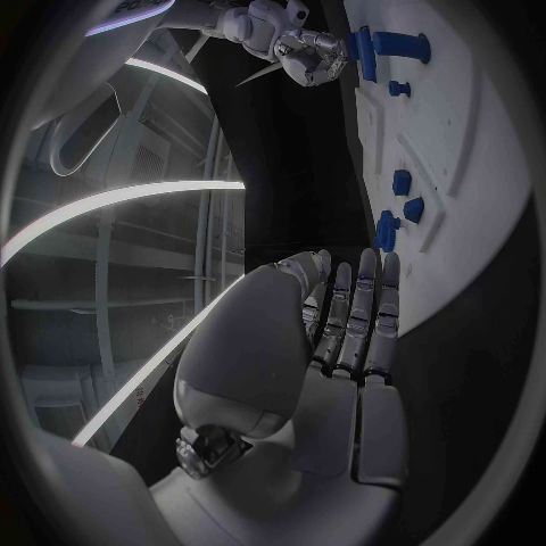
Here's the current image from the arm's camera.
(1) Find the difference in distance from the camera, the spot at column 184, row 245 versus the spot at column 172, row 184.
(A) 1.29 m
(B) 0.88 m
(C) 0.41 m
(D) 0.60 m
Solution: (B) 0.88 m
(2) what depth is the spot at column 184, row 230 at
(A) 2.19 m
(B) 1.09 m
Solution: (A) 2.19 m
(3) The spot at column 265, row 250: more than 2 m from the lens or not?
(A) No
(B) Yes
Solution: (A) No
